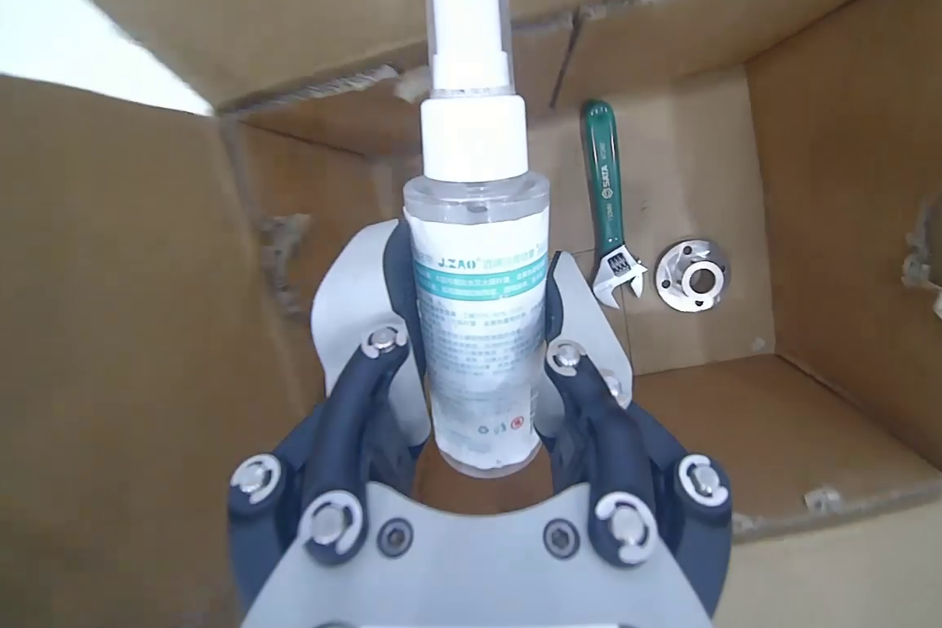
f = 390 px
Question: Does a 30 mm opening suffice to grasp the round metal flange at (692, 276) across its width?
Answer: Nope

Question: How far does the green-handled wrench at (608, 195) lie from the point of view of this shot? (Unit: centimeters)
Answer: Approximately 29 cm

